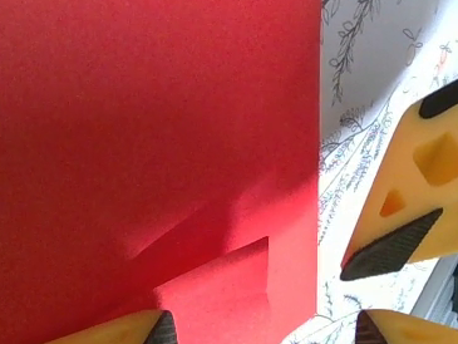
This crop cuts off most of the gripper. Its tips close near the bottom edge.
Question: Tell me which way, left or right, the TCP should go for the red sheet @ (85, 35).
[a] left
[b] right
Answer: [a]

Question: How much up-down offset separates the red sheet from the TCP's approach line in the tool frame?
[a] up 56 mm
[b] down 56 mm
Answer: [a]

